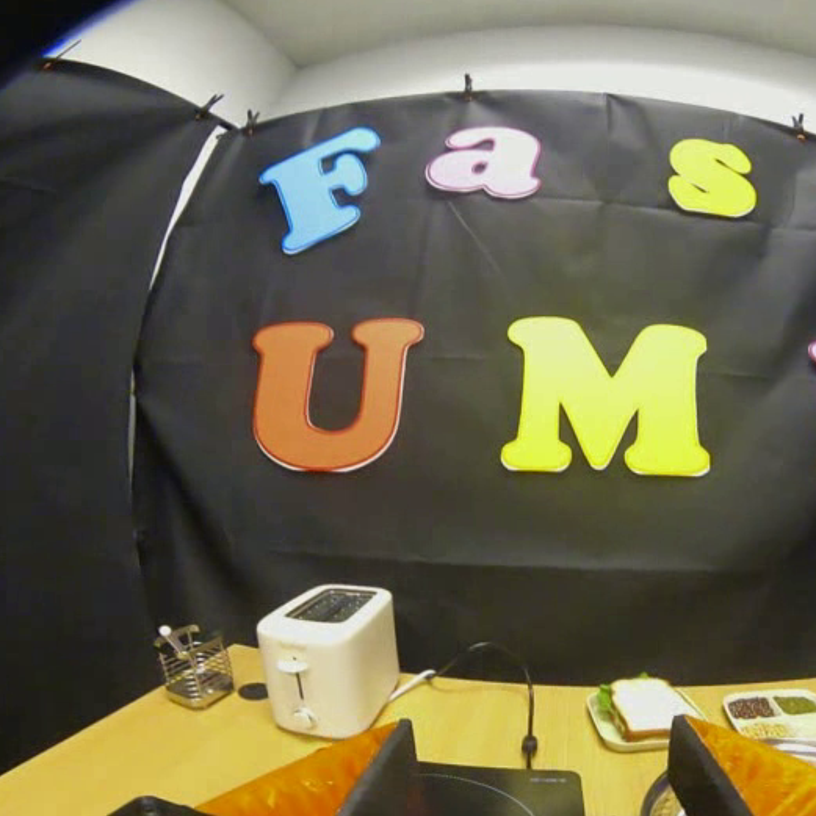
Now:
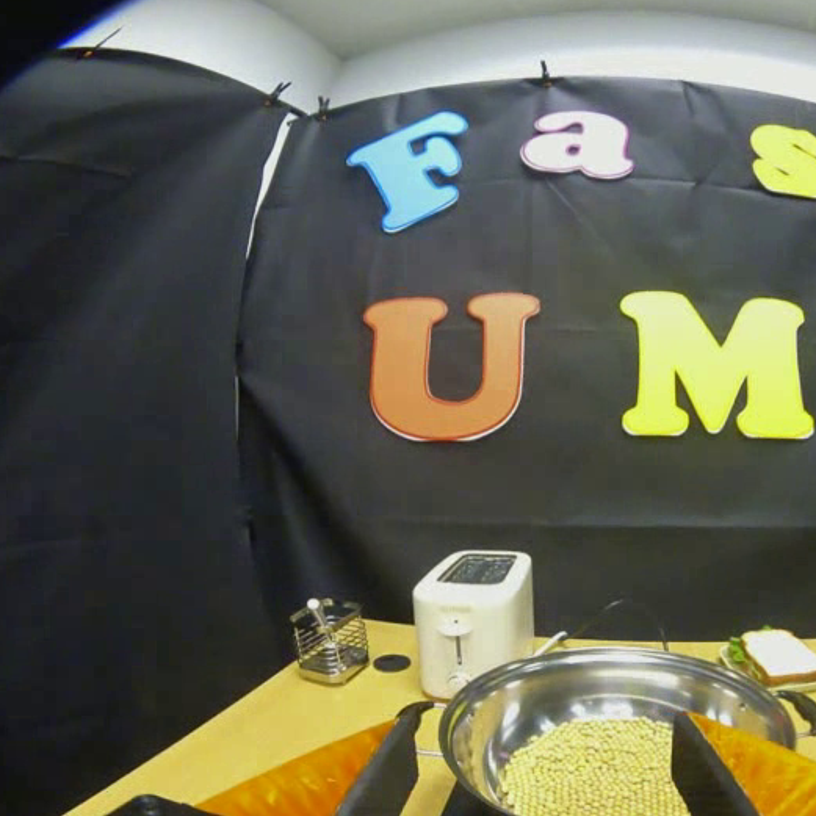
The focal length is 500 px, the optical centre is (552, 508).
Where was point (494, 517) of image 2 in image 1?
[365, 551]
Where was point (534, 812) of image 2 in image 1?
out of view
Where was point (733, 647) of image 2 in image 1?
[601, 695]
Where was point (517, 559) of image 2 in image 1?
[376, 596]
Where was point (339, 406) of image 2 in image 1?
[225, 431]
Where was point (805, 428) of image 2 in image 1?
[700, 464]
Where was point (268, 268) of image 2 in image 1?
[173, 288]
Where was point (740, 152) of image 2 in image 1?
[656, 169]
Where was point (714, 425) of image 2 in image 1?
[600, 460]
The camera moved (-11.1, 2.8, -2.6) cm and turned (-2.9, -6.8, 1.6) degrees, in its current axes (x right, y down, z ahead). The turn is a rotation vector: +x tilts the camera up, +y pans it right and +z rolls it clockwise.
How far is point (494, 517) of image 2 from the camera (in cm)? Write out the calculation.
Match in image 1: (365, 551)
Lens distortion: too large to triangulate
Depth by eye ≈ 84.8 cm
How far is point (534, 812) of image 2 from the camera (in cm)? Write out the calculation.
Match in image 1: out of view, so can't triangulate
Depth by eye ≈ 27.8 cm
